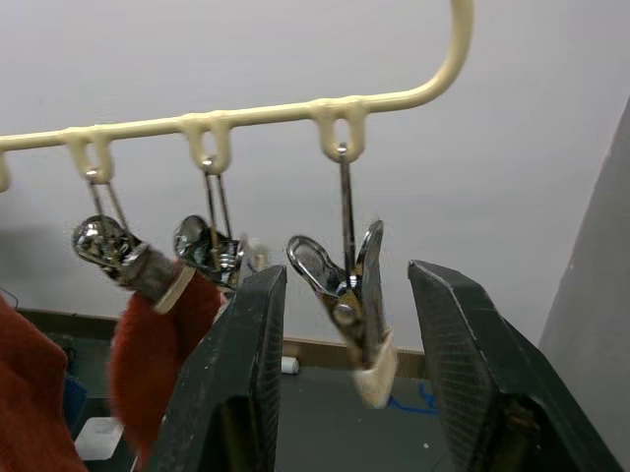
Q1. Please tell me the depth of pixel [465, 292] as seen from the camera. Tell me briefly.
A1. The camera is 8 cm from pixel [465, 292].

Q2. Check which of pixel [449, 275] and pixel [509, 428] is farther from the camera. Tell me briefly.
A2. Pixel [449, 275], by depth.

Q3. Estimate the camera's range to pixel [508, 370]. Tell me briefly.
A3. It's roughly 6 cm from the lens.

Q4. How far off is pixel [503, 442] from pixel [449, 275]? Tell me briefly.
A4. About 4 cm, straight-line.

Q5. Depth estimate for pixel [478, 331], please. Tell me briefly.
A5. Depth: 7 cm.

Q6. Please estimate how far pixel [465, 292] lies from pixel [508, 370]. Tell me briefly.
A6. 2 cm or so.

